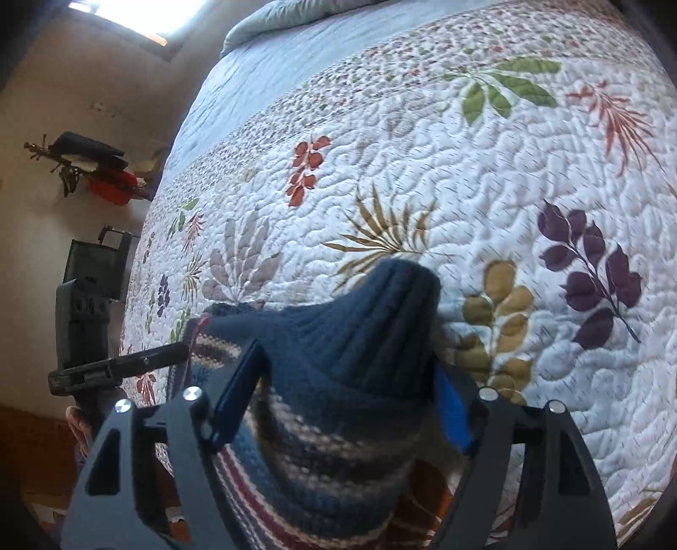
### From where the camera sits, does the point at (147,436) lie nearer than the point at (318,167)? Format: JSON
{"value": true}

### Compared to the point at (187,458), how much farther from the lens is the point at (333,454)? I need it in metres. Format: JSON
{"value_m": 0.047}

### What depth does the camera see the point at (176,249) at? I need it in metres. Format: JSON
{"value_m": 0.451}

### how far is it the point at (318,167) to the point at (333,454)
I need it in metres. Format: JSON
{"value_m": 0.254}

